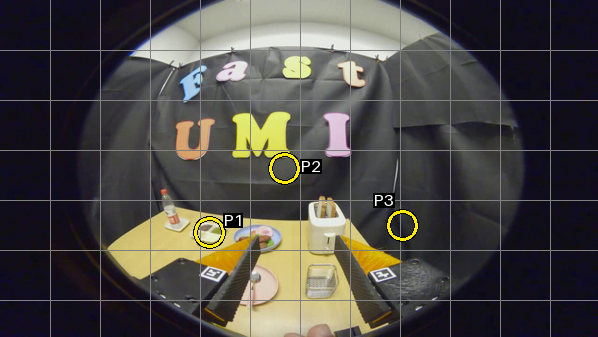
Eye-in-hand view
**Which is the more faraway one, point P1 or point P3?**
Point P3

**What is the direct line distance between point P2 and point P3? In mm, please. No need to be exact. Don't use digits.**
Eight hundred thirty-two millimetres

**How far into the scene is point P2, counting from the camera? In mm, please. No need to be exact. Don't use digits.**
Eight hundred fifty-six millimetres

